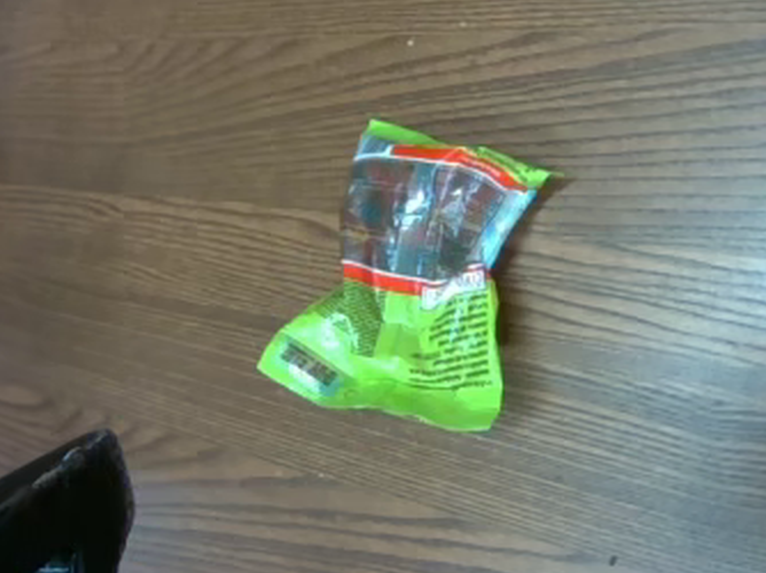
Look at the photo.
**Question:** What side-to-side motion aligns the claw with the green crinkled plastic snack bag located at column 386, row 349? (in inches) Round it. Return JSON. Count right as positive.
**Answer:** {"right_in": -2}

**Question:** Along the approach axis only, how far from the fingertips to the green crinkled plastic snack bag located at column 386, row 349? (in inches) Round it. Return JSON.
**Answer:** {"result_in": 10}

